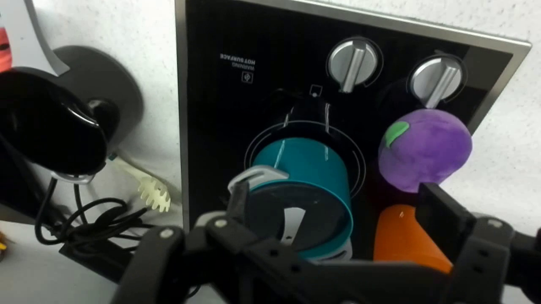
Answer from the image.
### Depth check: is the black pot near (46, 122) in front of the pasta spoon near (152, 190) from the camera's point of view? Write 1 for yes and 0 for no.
1

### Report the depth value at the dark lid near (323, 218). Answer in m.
0.286 m

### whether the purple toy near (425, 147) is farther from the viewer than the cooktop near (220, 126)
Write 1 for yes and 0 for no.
0

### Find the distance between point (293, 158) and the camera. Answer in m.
0.296 m

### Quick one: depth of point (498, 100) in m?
0.286 m

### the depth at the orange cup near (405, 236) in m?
0.331 m

